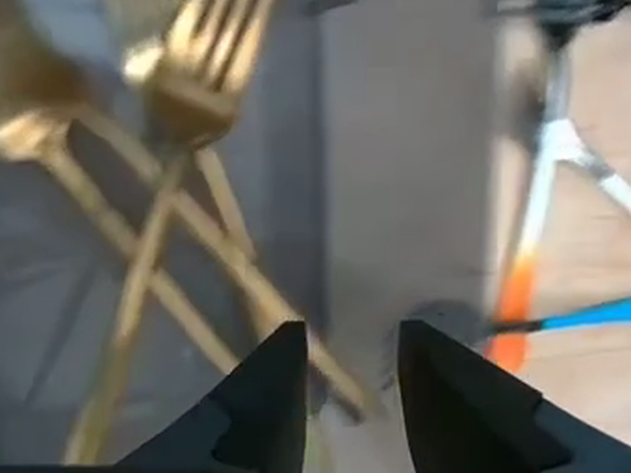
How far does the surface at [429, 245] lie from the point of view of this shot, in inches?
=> Somewhere near 9.5 inches.
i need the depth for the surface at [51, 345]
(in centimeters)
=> 19.5 centimeters from the camera.
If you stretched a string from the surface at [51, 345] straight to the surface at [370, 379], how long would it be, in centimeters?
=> Roughly 12.4 centimeters in a straight line.
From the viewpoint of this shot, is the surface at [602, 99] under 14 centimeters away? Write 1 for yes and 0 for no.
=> 0
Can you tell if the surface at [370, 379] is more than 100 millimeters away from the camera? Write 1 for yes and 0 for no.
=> 1
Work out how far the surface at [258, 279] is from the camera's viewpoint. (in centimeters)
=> Maybe 21.8 centimeters.
